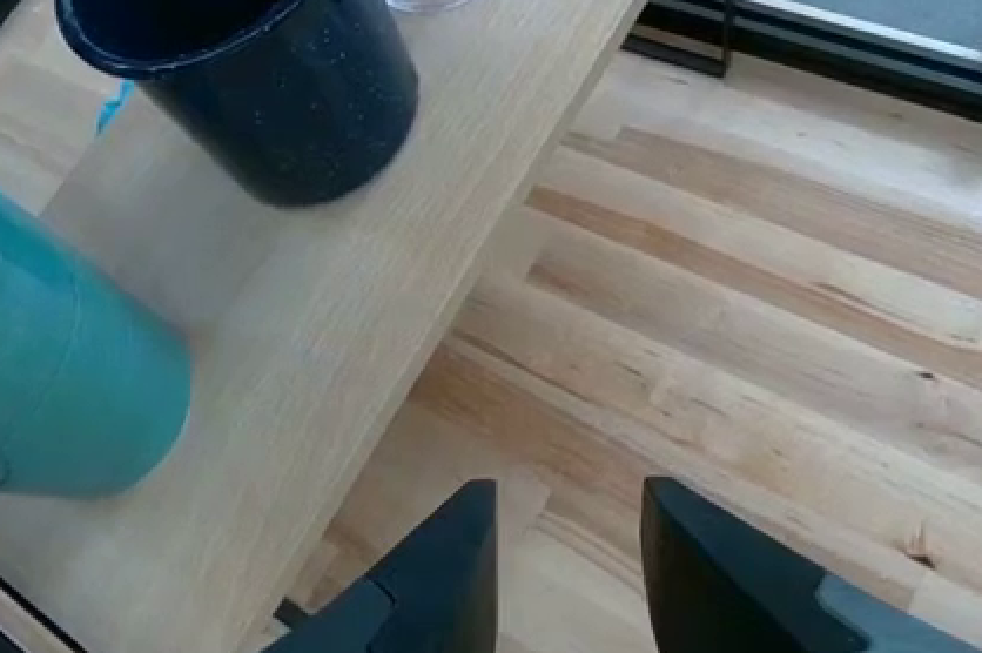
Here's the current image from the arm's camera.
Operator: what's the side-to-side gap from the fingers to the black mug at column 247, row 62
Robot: For the black mug at column 247, row 62: 3.4 inches to the left.
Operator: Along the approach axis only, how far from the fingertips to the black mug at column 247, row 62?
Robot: The black mug at column 247, row 62: 5.6 inches.
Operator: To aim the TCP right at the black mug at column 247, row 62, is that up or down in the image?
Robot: Shift up, then it points at the black mug at column 247, row 62.
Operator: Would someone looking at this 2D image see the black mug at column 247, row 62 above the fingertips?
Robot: Yes.
